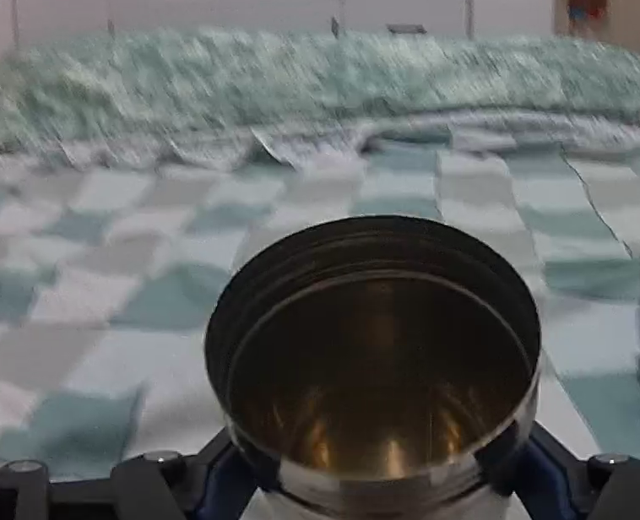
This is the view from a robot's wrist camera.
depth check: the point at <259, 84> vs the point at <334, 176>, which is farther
The point at <259, 84> is deeper.
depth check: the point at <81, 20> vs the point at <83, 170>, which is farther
The point at <81, 20> is deeper.
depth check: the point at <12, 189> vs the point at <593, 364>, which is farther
The point at <12, 189> is deeper.
